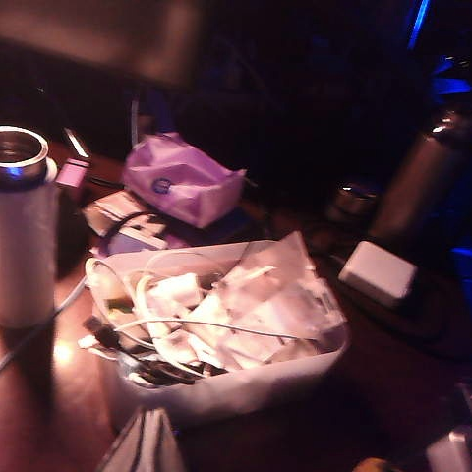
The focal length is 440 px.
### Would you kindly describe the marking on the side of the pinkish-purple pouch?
It has a small, dark, rounded logo-like mark on its side.

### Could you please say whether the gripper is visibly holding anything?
No, the gripper isn't visibly holding anything.

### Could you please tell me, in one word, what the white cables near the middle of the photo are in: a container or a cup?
Container

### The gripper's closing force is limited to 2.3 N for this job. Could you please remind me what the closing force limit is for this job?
2.3 N

### Find the left/right offset of the spot near [265, 389] relative to the tips of the gripper. Answer in inches. Positive means right.
2.8

